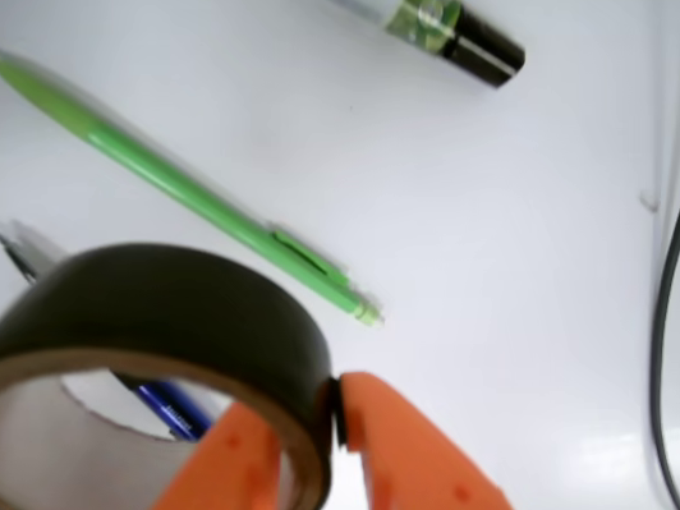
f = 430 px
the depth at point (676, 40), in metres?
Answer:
roughly 0.218 metres
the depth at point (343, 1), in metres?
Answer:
roughly 0.147 metres
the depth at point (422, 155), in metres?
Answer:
roughly 0.175 metres
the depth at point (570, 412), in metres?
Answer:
roughly 0.229 metres
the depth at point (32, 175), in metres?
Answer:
roughly 0.129 metres
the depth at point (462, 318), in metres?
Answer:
roughly 0.194 metres
